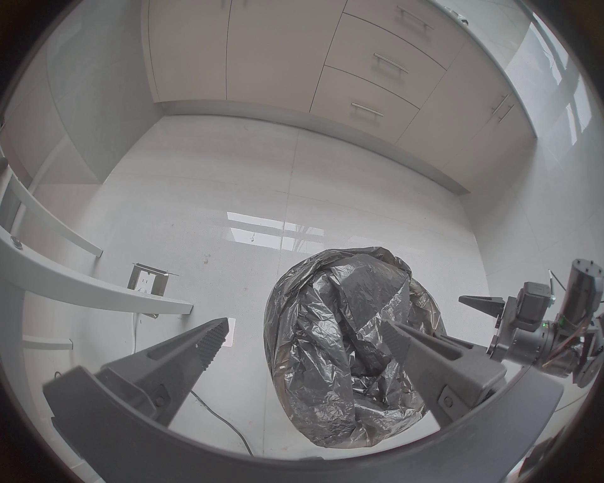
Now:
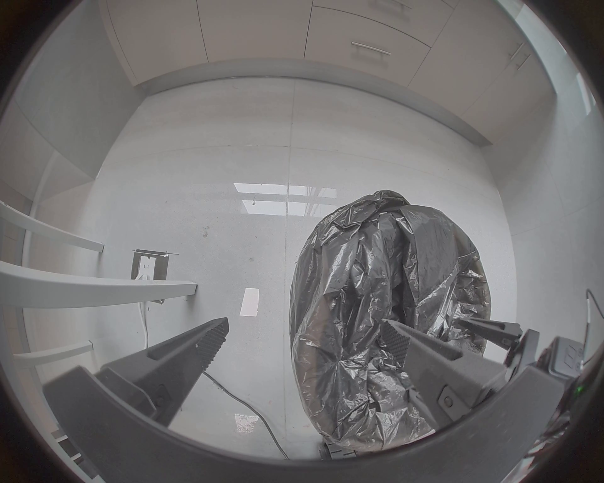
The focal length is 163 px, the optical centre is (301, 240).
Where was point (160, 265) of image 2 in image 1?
[159, 282]
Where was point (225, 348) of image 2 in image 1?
[212, 368]
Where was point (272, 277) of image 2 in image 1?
[262, 307]
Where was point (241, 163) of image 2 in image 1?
[245, 202]
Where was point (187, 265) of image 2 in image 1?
[185, 286]
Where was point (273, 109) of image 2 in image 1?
[277, 155]
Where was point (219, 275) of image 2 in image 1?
[215, 300]
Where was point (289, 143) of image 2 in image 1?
[288, 190]
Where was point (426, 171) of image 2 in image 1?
[405, 220]
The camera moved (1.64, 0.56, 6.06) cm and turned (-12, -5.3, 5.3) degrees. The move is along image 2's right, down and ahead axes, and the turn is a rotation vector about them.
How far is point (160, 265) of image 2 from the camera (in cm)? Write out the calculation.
Same point in image 1: (159, 282)
Lens distortion: too large to triangulate
Depth by eye ≈ 30.8 cm
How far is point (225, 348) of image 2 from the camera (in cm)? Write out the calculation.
Same point in image 1: (212, 368)
Lens distortion: too large to triangulate
Depth by eye ≈ 29.2 cm
